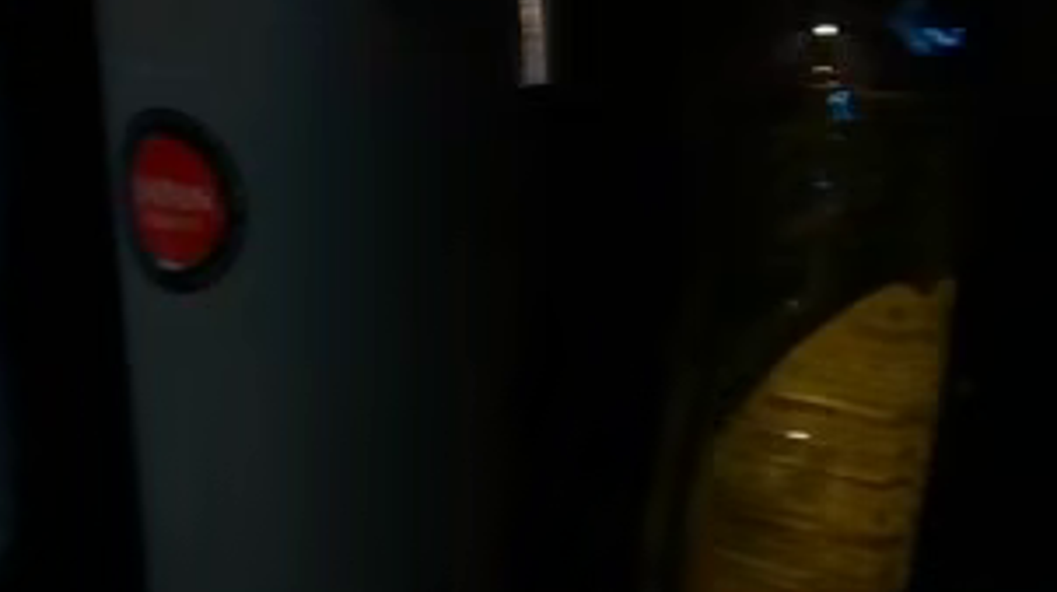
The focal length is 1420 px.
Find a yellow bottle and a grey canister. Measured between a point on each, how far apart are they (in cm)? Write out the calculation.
Yellow bottle: pixel (803, 425), depth ≈ 41.7 cm
Grey canister: pixel (320, 43), depth ≈ 35.8 cm
Gap across the image ≈ 15.6 cm
Depth gap = 41.7 - 35.8 = 5.9 cm
Distance = √(gap across the image² + depth gap²) = √(15.6² + 5.9²) = 16.7 cm
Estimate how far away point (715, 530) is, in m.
0.435
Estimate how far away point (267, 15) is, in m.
0.356
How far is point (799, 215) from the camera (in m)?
0.396
